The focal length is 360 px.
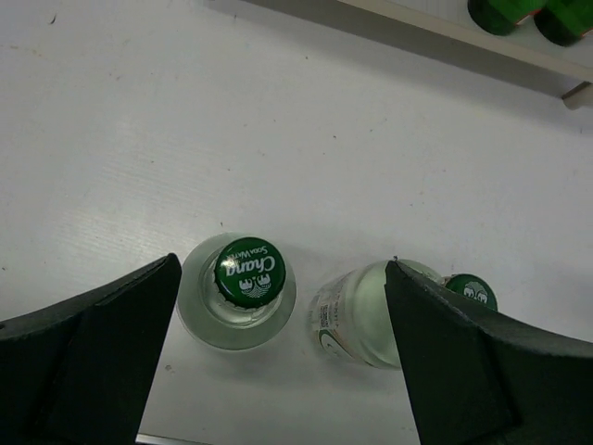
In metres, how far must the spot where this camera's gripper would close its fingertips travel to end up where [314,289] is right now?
0.17

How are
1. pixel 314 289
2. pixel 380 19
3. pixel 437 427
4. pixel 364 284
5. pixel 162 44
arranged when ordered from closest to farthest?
1. pixel 437 427
2. pixel 364 284
3. pixel 314 289
4. pixel 162 44
5. pixel 380 19

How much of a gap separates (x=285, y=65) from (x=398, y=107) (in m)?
0.13

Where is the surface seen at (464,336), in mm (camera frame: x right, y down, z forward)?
(38, 25, 80)

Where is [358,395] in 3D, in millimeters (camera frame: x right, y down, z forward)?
(52, 140, 296)

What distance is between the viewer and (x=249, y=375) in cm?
28.1

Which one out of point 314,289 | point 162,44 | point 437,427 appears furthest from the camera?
point 162,44

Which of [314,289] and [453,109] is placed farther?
[453,109]

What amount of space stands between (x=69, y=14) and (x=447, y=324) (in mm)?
406

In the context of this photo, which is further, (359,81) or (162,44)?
(359,81)

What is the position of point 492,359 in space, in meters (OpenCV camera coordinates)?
(0.038, 0.026, 0.069)

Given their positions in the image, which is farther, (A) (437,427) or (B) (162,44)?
(B) (162,44)

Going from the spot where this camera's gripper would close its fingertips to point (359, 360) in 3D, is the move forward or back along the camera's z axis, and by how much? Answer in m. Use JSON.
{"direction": "forward", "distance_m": 0.070}

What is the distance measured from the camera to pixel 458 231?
14.27 inches

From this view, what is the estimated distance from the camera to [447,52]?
1.412 ft

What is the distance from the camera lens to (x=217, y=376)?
0.28 metres

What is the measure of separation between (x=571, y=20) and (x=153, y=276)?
0.46 meters

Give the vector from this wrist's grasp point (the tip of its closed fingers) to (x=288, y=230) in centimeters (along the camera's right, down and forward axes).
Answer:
(0.0, -1.3, 17.2)

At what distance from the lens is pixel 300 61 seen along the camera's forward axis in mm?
376

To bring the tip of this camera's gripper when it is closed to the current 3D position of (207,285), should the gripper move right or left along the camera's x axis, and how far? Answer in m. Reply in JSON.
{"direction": "left", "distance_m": 0.033}

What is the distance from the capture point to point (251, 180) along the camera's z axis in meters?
0.33

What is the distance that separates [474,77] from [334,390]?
15.17 inches

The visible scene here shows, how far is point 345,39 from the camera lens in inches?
15.67

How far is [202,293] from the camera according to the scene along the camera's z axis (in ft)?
0.54

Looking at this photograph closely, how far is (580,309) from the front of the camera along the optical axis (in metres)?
0.37

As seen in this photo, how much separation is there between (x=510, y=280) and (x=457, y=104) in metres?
0.20

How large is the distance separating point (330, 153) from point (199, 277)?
221mm
